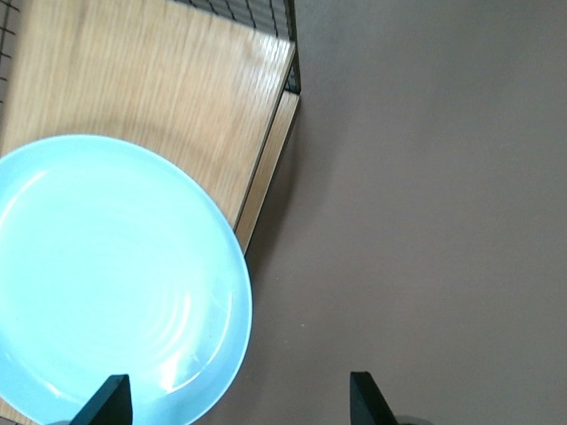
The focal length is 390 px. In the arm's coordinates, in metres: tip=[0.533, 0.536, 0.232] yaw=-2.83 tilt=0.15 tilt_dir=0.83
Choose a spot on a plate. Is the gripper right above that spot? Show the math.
Plate: at (95, 265)
Going straight down, the gripper lands at: (283, 255)
Offset right in the picture ≈ -0.098 m
Offset up in the picture ≈ 0.033 m (measured in the arm's xy plane; from this camera angle, the point appears below the landing spot)
Picture right, in the arm's axes = (cos(yaw), sin(yaw)) = (cos(-2.83), sin(-2.83)) = (-0.952, -0.307)
Picture up, in the arm's axes = (-sin(yaw), cos(yaw)) = (0.307, -0.952)
Move = offset right * picture right + offset up * picture up = -0.098 * (-0.952, -0.307) + 0.033 * (0.307, -0.952) = (0.103, -0.001) m
New position = tip + move = (0.533, 0.536) + (0.103, -0.001) = (0.636, 0.535) m
Distance to move = sqrt(0.103^2 + (-0.001)^2) = 0.103 m
Lined up (within 0.02 m)? 0.103 >= 0.02, so no
